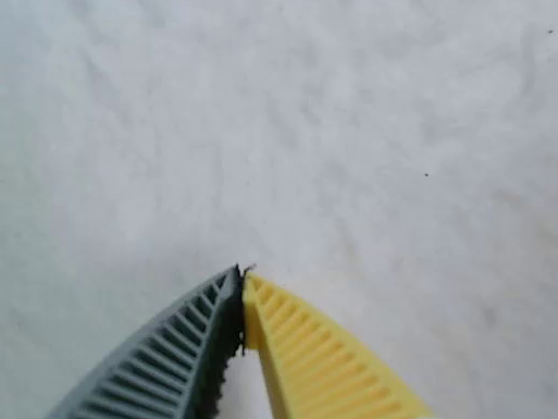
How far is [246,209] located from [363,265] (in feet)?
0.129

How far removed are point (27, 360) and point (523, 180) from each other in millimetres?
157

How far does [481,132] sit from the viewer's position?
15.2 cm

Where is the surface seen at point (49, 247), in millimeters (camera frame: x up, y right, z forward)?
(-12, -71, 151)

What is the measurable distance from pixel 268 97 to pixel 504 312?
96 millimetres

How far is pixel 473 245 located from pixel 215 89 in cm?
9.3

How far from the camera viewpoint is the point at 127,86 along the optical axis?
0.161 metres

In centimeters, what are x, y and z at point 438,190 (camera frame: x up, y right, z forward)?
(0.6, 4.9, 15.0)

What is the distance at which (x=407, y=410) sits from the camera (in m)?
0.085

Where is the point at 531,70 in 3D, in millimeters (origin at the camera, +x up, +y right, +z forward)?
(44, 80, 155)

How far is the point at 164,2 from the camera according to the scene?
16.6 centimetres

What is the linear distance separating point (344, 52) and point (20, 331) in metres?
0.132

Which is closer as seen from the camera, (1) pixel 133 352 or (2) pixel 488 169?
(1) pixel 133 352

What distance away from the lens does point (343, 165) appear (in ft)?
0.500

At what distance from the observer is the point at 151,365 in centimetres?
9.6

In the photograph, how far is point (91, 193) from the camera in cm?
15.4

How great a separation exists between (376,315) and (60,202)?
0.338ft

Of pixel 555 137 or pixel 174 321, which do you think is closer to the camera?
pixel 174 321

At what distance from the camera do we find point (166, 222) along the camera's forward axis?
0.151m

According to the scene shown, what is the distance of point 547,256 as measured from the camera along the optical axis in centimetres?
14.4

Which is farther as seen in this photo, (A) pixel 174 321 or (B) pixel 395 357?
(B) pixel 395 357
